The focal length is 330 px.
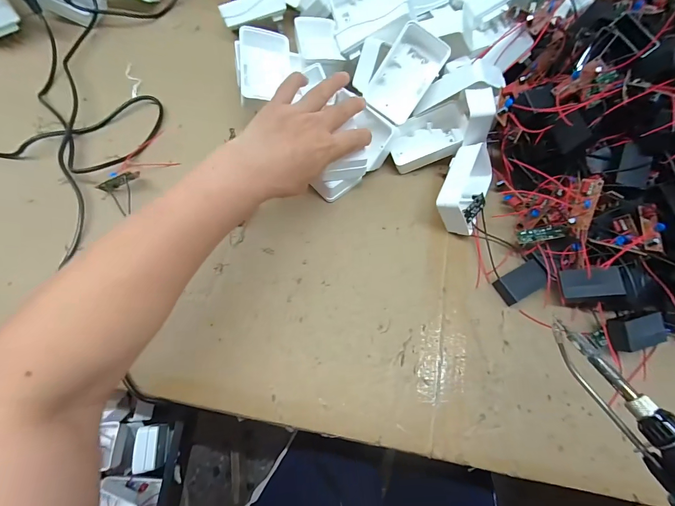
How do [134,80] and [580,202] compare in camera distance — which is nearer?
[580,202]

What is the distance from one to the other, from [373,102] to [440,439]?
13.90 inches

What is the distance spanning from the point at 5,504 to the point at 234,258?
23.0 centimetres

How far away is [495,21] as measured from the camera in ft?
1.317

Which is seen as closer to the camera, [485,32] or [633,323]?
[633,323]

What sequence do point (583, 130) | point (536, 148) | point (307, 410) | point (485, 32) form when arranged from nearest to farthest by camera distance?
point (307, 410), point (583, 130), point (536, 148), point (485, 32)

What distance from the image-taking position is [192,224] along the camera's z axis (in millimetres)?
223

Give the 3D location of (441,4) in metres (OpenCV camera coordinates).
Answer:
(0.130, -0.312, 0.408)

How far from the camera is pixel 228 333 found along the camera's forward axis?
312 mm

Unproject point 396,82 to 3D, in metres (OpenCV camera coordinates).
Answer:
(0.066, -0.192, 0.366)

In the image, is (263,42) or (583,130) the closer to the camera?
(583,130)

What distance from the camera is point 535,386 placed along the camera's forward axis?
30.9 centimetres

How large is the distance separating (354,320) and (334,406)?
80 mm

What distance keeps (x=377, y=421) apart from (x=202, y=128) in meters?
0.389

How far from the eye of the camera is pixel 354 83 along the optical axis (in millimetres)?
378

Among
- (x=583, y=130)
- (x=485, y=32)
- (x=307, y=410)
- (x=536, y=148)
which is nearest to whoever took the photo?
(x=307, y=410)

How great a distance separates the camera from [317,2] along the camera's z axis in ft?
1.435

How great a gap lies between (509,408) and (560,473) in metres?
0.062

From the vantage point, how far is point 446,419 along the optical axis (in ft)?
0.956

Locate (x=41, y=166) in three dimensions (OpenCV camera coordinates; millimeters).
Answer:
(-338, -99, 372)

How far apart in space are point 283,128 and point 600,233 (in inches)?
12.69

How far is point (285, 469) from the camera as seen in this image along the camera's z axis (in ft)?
1.433

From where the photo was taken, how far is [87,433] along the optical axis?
0.597 feet
